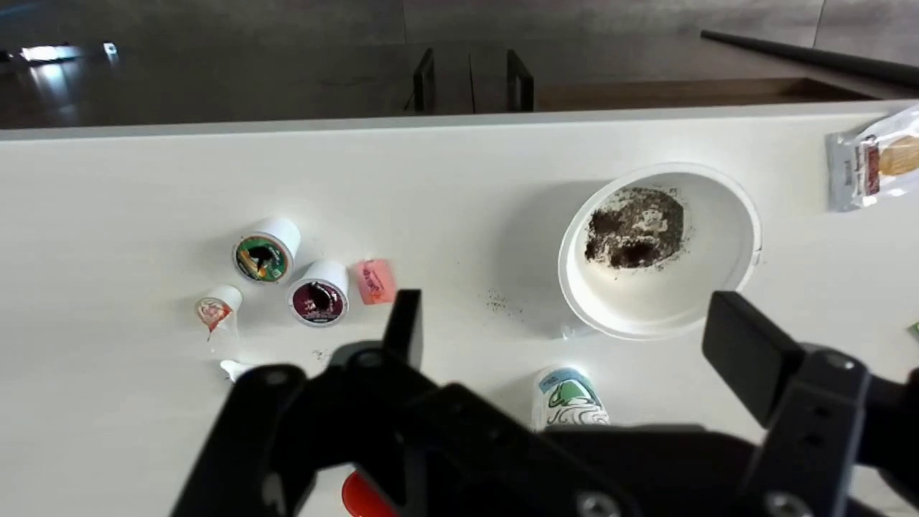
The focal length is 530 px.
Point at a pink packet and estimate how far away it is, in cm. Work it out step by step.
Position in the image: (371, 270)
Endpoints: (358, 286), (393, 278)
Span in the image = √((393 − 358)² + (286 − 278)²) = 36 px
Physical span ≈ 3.1 cm
Distance = focal length × physical span / span in the image = 530 × 3.1 / 36 = 45.6 cm
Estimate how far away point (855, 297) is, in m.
0.481
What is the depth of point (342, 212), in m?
0.444
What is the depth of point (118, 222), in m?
0.448
